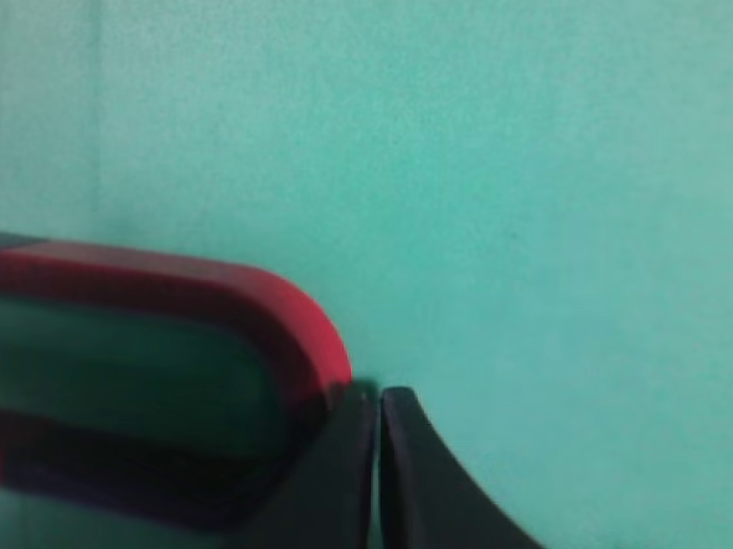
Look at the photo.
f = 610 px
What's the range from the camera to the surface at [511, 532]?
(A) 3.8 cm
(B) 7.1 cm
(B) 7.1 cm

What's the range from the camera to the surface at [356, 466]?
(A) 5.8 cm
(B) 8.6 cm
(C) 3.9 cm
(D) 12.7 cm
(B) 8.6 cm

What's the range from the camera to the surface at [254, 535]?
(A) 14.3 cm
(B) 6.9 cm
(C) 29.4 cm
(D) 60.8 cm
(B) 6.9 cm

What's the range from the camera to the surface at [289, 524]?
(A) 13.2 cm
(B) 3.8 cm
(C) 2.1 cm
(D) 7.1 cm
(D) 7.1 cm

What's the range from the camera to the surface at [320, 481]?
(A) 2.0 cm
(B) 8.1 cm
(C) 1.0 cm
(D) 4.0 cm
(B) 8.1 cm

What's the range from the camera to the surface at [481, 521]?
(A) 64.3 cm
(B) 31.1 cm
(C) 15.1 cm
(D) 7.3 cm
(D) 7.3 cm

